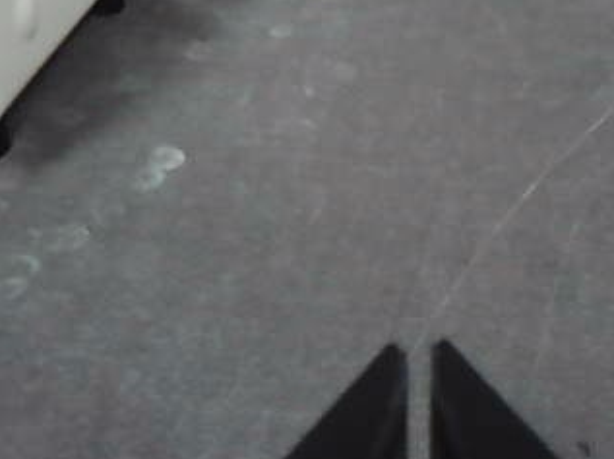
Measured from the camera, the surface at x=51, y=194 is 35.5 centimeters away.
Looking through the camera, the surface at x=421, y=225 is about 33.2 centimeters away.
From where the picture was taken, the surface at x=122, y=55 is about 44.6 centimeters away.
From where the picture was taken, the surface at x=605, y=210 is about 33.6 centimeters away.
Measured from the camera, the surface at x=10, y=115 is 40.2 centimeters away.
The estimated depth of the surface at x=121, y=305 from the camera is 30.6 centimeters.
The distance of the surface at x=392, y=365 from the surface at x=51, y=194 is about 26.8 centimeters.
